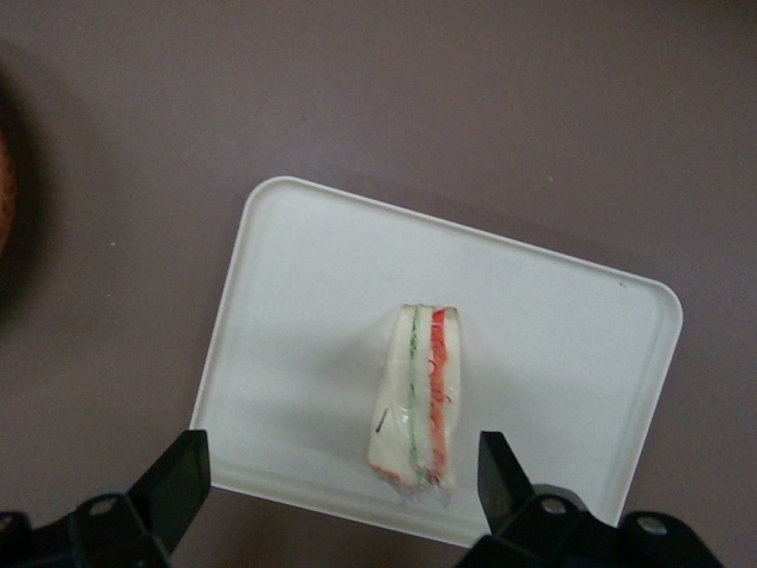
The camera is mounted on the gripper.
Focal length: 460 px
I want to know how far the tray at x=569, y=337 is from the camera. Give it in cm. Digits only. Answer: 39.2
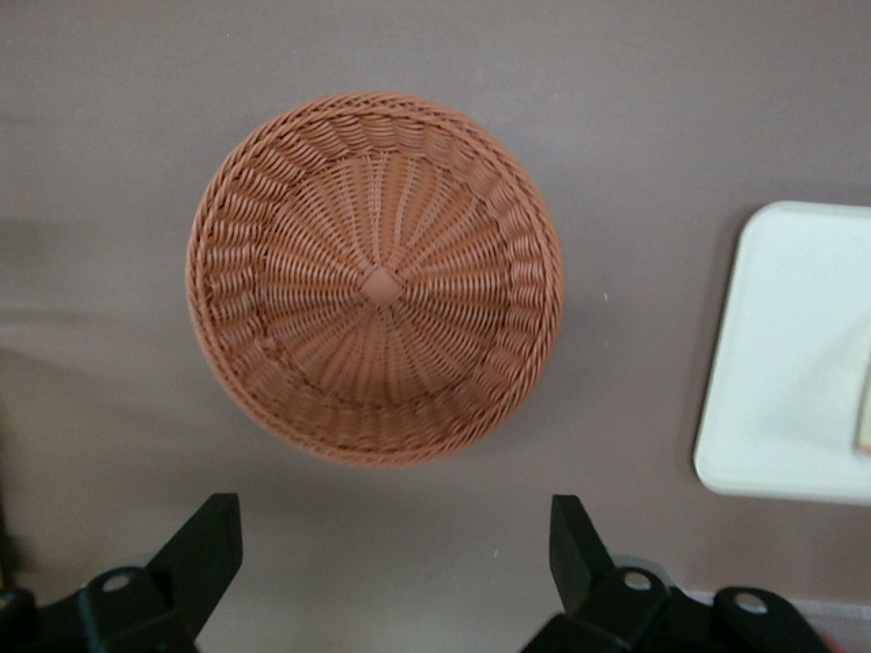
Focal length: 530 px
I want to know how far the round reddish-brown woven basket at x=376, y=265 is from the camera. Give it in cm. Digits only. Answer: 44.5
